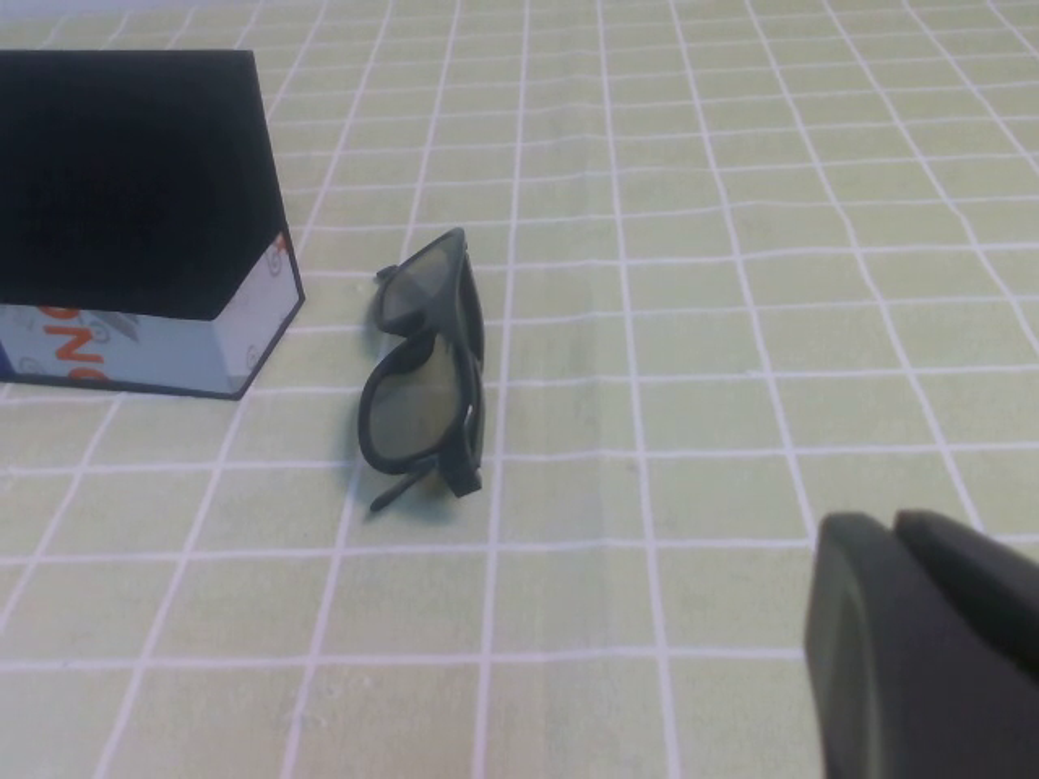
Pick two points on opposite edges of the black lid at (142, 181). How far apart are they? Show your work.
Actual size ≈ 9.4 cm
Edge pixels: (142, 52), (142, 314)
Apparent size = 314 - 52 = 262 px
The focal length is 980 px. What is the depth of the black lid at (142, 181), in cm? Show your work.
Distance = focal length * actual size / apparent size = 980 * 9.4 / 262 = 35.2 cm
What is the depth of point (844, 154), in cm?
50.4
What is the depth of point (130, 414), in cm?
37.5
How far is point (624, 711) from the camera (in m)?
0.264
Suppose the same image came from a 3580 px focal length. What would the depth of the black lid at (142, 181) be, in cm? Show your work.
Distance = focal length * actual size / apparent size = 3580 * 9.4 / 262 = 128.4 cm
